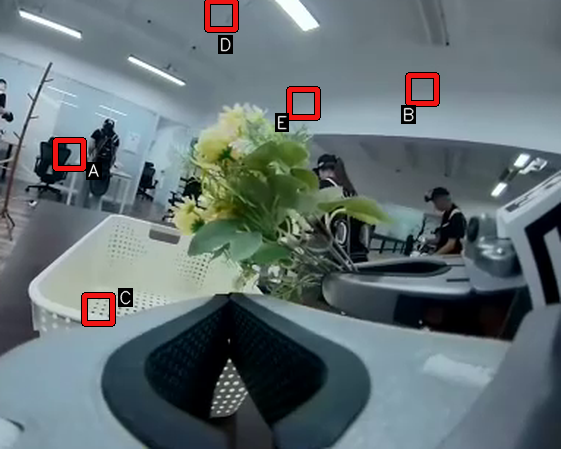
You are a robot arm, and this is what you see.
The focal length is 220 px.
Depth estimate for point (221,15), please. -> around 2.39m
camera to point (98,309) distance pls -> around 0.29m
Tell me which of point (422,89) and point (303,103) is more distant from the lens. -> point (303,103)
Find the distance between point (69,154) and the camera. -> around 2.44m
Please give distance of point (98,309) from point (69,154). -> around 3.93m
